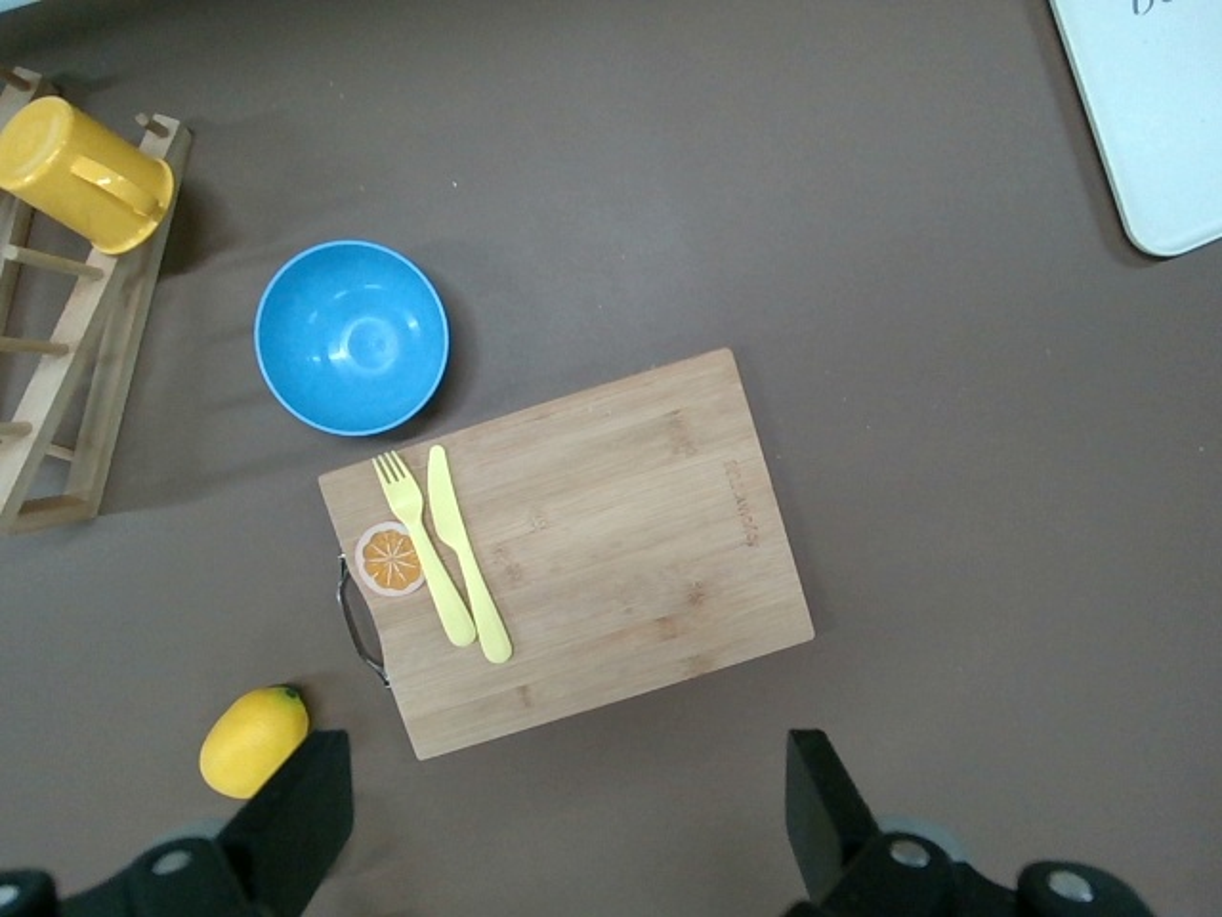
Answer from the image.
Operator: Measure the width of the orange at <388, 564> from the image.
Robot: About 4.6 centimetres
Operator: i need the depth for the orange at <388, 564>
Robot: About 55.8 centimetres
